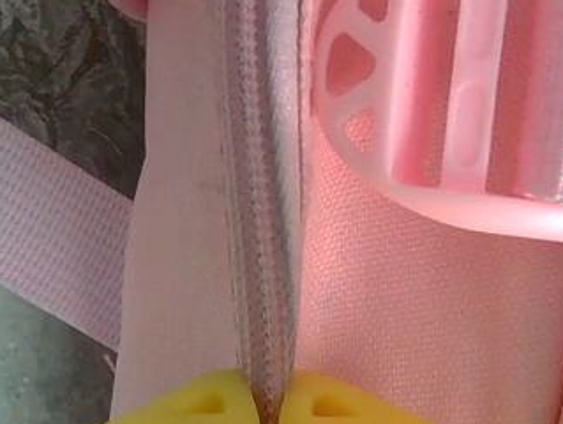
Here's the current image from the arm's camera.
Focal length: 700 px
- Estimate the distance between the camera and point 242,405.
A: 16.9 centimetres B: 8.0 centimetres
- B
- Is point 60,364 more distant from the camera than 7 centimetres?
A: Yes B: No
- A
- Kindly provide the distance between point 60,364 and point 345,22.
A: 6.4 centimetres B: 12.9 centimetres C: 26.0 centimetres
- B
- Give me the depth of point 45,394.
A: 38.2 centimetres B: 17.4 centimetres C: 183.6 centimetres D: 83.7 centimetres
- B
- Give me the range from the camera to point 373,241.
A: 5.2 centimetres B: 9.9 centimetres
- B
- how far away is point 161,249 from point 45,394
A: 4.8 centimetres B: 21.9 centimetres C: 10.2 centimetres D: 46.9 centimetres
- C
- how far away is point 345,22 from the camera in this shot
A: 15.8 centimetres B: 8.3 centimetres
- B
